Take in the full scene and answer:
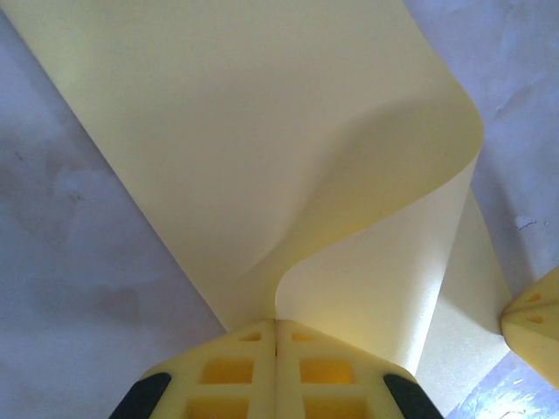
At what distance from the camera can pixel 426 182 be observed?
116 mm

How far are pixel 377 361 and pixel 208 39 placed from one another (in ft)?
0.277

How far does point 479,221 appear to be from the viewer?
12.7 cm

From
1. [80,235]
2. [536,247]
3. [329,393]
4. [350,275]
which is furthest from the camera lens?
[536,247]

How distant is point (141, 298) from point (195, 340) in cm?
1.9

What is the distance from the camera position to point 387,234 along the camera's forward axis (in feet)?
0.365

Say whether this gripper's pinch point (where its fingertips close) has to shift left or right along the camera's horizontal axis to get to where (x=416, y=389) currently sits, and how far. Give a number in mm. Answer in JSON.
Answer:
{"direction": "right", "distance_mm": 24}

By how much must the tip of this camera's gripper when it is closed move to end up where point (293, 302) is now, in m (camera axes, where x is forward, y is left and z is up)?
(0.008, -0.005, 0.008)

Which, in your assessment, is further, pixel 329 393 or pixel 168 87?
pixel 168 87

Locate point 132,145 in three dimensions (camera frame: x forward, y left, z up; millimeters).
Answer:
(82, 34, 16)

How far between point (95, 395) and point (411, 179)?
110mm

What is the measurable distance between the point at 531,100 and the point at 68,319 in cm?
17.0

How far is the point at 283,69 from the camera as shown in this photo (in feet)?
0.308

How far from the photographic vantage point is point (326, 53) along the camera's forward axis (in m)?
0.098

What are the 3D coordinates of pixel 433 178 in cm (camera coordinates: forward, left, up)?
(11.7, -5.5, 1.2)

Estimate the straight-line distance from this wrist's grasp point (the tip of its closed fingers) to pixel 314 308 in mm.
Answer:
16

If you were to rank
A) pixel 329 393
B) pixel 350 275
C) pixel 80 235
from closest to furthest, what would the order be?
pixel 329 393 < pixel 80 235 < pixel 350 275

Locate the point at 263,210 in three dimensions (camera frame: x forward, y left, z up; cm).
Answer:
(9.5, 0.3, 0.0)

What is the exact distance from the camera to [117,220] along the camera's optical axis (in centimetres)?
8.3

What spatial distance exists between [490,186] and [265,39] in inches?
3.83

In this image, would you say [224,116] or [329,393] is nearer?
[329,393]

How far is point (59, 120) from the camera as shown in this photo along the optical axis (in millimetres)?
76

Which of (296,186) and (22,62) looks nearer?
(22,62)

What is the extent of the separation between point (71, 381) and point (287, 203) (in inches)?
2.77

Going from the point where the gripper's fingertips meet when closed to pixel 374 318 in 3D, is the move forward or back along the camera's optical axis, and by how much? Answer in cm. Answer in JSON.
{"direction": "forward", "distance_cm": 1.8}

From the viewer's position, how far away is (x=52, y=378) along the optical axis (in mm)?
81

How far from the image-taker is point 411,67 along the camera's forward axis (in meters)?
0.109
